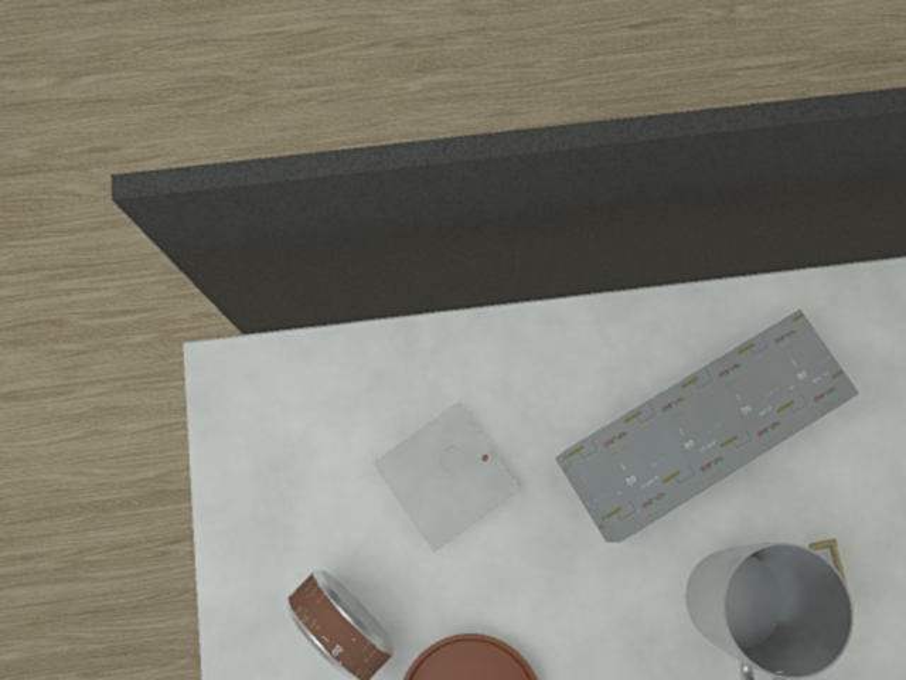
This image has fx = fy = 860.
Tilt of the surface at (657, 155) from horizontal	90 deg
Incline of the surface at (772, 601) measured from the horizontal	0 deg
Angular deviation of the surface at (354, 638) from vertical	71 deg
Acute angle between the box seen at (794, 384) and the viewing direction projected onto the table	57 deg
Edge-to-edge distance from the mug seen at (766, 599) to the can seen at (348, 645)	227 mm
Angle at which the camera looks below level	77 deg
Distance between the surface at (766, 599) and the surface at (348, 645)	332 mm
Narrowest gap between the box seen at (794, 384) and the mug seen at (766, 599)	46 mm
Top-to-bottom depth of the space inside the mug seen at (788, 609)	109 mm
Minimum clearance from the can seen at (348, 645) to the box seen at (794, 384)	182 mm
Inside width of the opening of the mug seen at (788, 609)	85 mm
